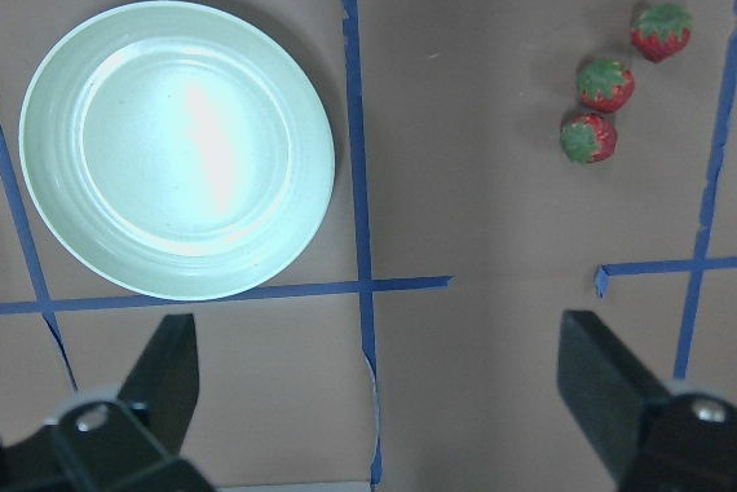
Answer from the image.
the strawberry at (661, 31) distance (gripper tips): 0.285 m
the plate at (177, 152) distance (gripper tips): 0.269 m
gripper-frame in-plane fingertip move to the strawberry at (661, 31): right: 0.172 m, then up: 0.082 m
